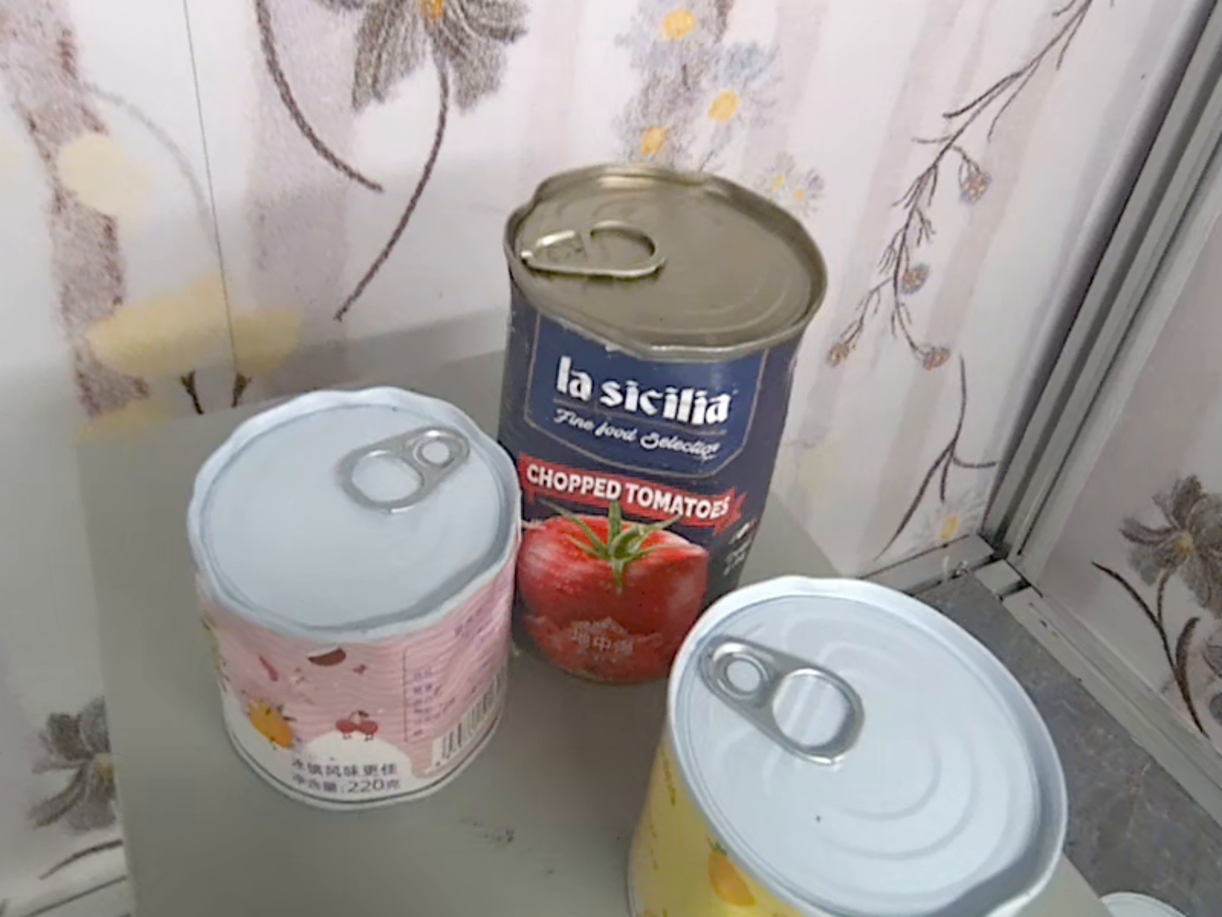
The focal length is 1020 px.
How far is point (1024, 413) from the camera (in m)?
0.812
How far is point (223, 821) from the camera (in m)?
0.241
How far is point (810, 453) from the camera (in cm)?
71.5
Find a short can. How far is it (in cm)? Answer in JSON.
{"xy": [860, 807], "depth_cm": 18.8}
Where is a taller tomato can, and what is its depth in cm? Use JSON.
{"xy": [666, 278], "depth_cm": 22.6}
